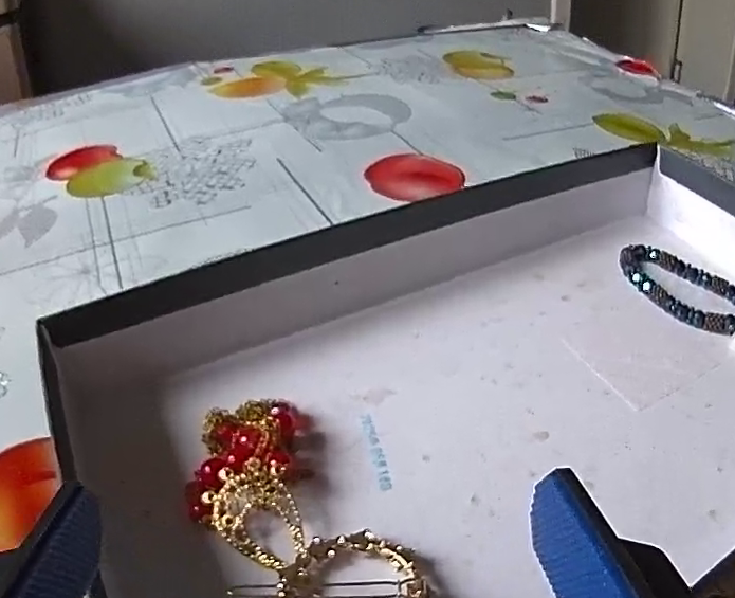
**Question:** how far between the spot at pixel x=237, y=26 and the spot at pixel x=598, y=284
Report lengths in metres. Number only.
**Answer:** 1.256

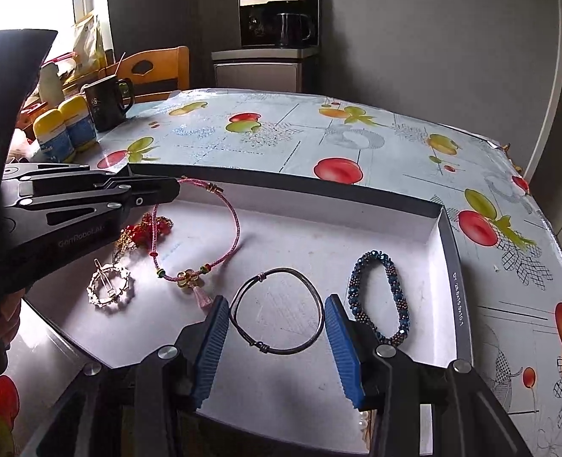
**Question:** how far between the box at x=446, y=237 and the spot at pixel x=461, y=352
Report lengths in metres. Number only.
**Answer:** 0.084

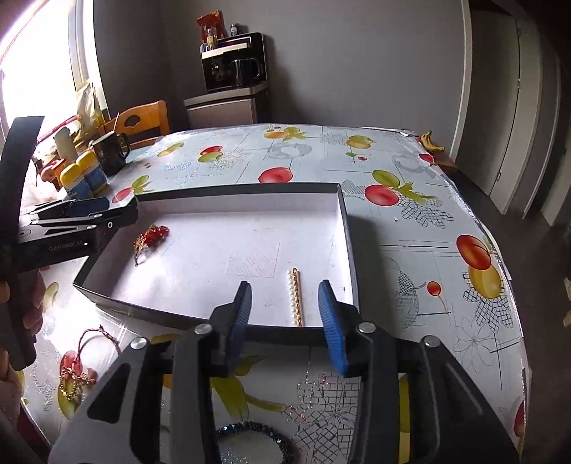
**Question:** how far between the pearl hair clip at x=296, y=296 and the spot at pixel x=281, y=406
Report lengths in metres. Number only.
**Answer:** 0.095

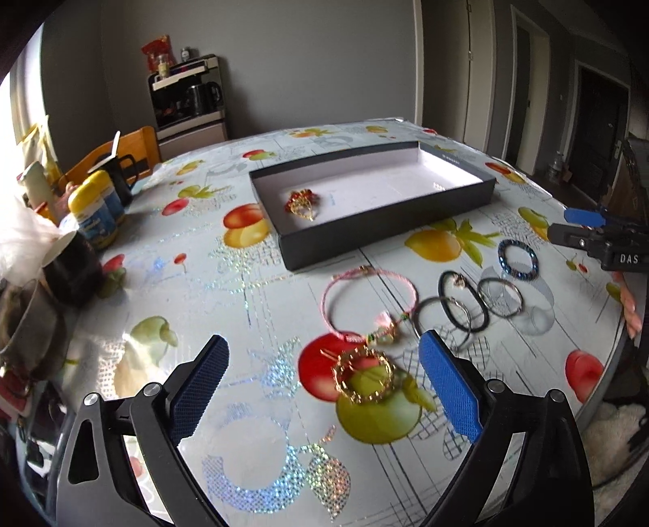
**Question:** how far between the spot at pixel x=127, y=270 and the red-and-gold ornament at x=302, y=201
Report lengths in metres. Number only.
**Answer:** 0.242

